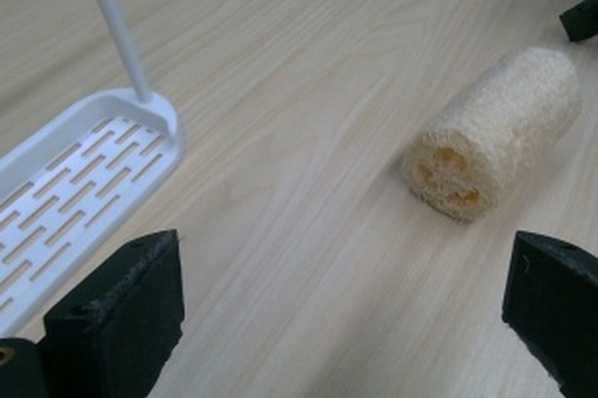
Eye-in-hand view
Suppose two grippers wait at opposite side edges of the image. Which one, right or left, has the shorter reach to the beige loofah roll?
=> right
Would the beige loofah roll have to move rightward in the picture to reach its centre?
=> no
